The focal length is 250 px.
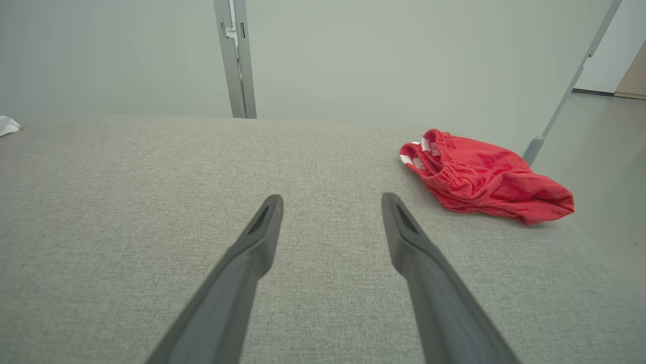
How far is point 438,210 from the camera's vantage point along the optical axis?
0.274 meters

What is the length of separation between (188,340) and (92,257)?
22.4 cm

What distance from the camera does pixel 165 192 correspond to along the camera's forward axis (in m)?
0.266

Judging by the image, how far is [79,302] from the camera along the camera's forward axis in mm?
176

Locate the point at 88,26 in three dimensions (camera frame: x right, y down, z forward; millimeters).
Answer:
(-626, -417, 634)

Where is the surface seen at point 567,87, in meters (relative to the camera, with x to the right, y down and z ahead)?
(0.746, -0.287, 0.721)

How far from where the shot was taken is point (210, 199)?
0.262 meters

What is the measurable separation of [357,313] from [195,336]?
0.156m

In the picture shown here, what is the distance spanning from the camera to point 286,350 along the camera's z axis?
166mm

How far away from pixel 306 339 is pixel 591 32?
102.3 cm

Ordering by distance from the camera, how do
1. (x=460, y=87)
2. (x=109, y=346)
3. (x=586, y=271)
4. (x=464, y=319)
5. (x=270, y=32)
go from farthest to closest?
(x=460, y=87) → (x=270, y=32) → (x=586, y=271) → (x=109, y=346) → (x=464, y=319)

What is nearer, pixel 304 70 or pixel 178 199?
pixel 178 199

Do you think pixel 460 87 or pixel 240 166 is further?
pixel 460 87

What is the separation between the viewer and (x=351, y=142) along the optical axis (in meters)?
0.399

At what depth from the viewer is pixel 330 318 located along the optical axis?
7.13 inches

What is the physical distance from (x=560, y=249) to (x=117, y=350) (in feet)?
1.278

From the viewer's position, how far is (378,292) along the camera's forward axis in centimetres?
19.7

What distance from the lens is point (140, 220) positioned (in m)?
0.235

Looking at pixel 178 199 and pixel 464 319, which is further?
pixel 178 199

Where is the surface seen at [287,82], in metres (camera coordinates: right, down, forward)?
(-0.100, -0.293, 0.733)

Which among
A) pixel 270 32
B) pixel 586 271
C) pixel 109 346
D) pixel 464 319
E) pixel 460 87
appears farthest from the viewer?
pixel 460 87

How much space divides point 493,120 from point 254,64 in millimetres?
763

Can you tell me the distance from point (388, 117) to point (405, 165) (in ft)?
1.618
